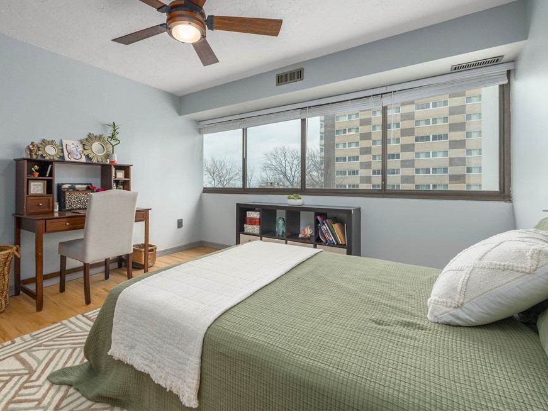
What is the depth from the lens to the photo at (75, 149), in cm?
288.5
